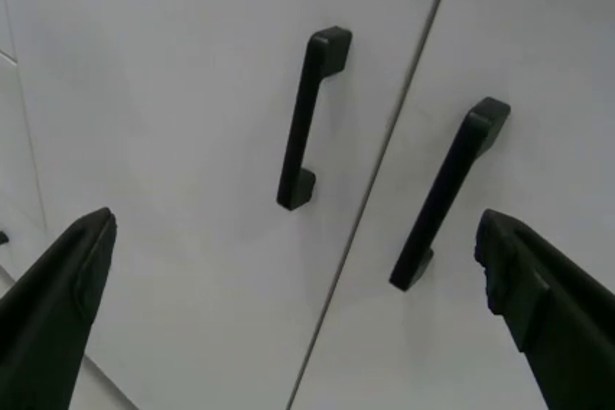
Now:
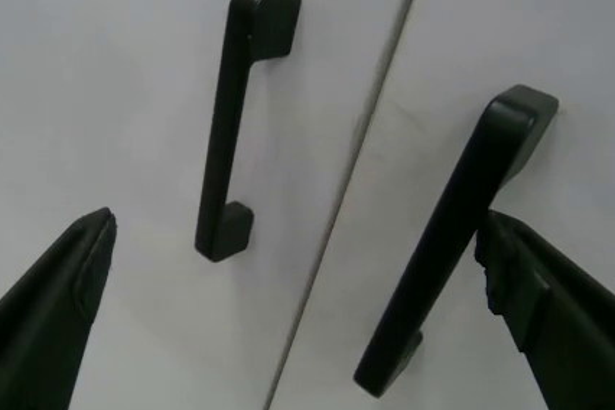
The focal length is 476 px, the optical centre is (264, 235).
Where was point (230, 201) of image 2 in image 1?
[301, 169]
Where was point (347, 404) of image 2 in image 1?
[383, 304]
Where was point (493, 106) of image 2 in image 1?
[470, 114]
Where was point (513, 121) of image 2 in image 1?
[481, 122]
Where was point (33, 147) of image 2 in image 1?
[130, 129]
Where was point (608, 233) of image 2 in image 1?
[539, 183]
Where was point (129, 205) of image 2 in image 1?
[215, 173]
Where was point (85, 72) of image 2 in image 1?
[181, 74]
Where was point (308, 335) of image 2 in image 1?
[355, 259]
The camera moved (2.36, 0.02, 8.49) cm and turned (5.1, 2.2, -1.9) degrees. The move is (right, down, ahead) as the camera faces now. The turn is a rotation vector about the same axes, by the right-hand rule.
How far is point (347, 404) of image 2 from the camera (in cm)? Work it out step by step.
Match in image 1: (383, 304)
Lens distortion: small
Without the rotation = (383, 304) rotated by (-5.1, -2.2, 1.9) degrees = (363, 351)
Disparity in y = 351 - 404 = -53 px
Pixels from centre = 351 - 235 = 116 px
Depth = (focal length * move down - pixels from centre * move ahead) / disparity = (476 * 0.02 - 116 * 8.49) / (-53) = (9.52 - 984.84) / (-53) = -975.32 / (-53) = 18.4 cm
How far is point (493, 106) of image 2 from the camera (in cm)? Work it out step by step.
Match in image 1: (470, 114)
Lens distortion: small
Without the rotation = (470, 114) rotated by (-5.1, -2.2, 1.9) degrees = (448, 166)
Disparity in y = 166 - 106 = 60 px
Pixels from centre = 166 - 235 = -69 px
Depth = (focal length * move down - pixels from centre * move ahead) / disparity = (476 * 0.02 - (-69) * 8.49) / 60 = (9.52 - (-585.81)) / 60 = 595.33 / 60 = 9.9 cm
